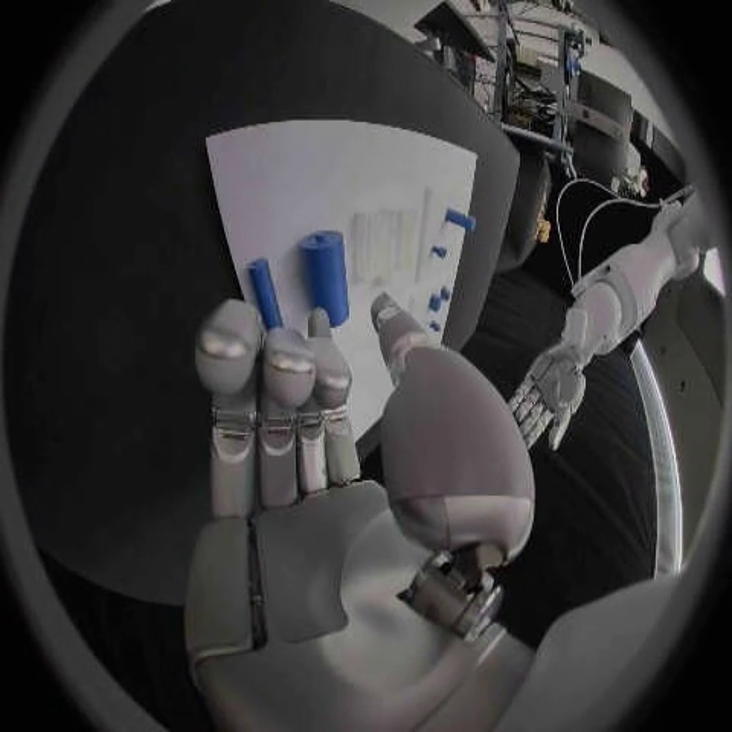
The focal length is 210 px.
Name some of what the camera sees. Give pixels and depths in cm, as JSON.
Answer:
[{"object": "thick cylinder", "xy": [322, 275], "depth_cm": 14.1}, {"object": "thin cylinder", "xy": [264, 292], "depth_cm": 12.8}]

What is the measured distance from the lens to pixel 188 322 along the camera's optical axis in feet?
0.379

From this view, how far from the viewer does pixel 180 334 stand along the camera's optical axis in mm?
114

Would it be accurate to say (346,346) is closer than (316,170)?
No

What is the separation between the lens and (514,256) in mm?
1099

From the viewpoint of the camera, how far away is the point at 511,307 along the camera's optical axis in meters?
1.654

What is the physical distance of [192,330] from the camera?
12.1 centimetres

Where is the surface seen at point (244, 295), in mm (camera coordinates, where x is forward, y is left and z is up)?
(135, 86, 42)

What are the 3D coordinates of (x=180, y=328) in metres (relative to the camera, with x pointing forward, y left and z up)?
(0.113, 0.130, 0.021)

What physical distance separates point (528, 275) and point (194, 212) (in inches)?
134.91

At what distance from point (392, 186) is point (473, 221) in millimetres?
131

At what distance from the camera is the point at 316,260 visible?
0.438 feet

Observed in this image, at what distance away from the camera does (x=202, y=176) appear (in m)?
0.082

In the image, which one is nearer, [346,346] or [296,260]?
[296,260]

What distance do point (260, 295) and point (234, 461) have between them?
0.300 ft

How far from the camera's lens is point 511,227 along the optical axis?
3.466ft

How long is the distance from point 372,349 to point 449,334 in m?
0.354

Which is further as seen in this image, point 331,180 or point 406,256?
point 406,256
